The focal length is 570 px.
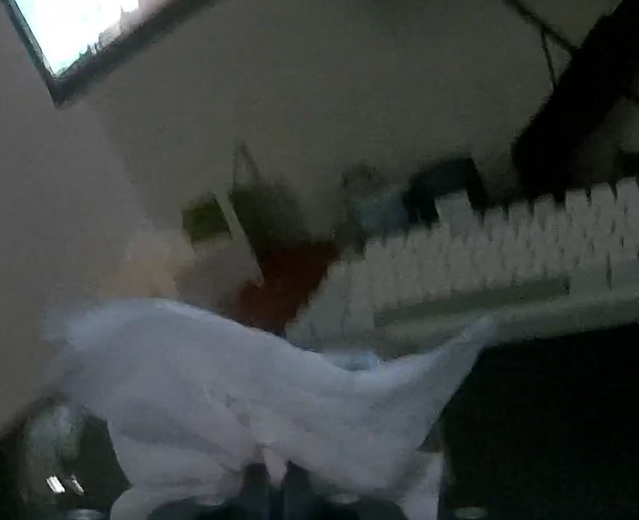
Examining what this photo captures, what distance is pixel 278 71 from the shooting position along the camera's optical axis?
63.6 cm

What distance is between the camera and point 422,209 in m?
0.496

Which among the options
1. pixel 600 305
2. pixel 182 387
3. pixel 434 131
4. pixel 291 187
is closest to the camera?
pixel 182 387

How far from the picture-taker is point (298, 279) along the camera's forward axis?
0.483 m

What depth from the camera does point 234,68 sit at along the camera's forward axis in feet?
2.165

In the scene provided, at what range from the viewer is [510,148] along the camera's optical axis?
1.807 feet

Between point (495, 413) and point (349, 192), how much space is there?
1.414 feet

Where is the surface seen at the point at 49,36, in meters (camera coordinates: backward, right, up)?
(-0.408, -0.211, 0.185)

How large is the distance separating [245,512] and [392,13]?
552mm

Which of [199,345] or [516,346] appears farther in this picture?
[516,346]

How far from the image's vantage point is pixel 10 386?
997 millimetres

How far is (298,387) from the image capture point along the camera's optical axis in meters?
0.133

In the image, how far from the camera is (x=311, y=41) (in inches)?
23.77

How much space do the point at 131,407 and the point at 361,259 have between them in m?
0.313

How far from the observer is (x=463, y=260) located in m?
0.362

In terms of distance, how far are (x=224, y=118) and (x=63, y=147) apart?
0.893 feet

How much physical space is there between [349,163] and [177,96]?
245mm

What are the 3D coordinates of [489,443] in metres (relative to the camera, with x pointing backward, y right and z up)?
(-0.233, 0.074, -0.076)

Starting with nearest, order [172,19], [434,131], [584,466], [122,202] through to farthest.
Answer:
[584,466] → [172,19] → [434,131] → [122,202]

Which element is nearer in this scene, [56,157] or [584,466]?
[584,466]

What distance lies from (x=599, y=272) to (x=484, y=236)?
10.4 cm

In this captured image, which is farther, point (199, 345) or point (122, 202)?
point (122, 202)

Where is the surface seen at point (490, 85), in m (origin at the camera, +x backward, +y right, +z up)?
(-0.536, 0.168, 0.172)
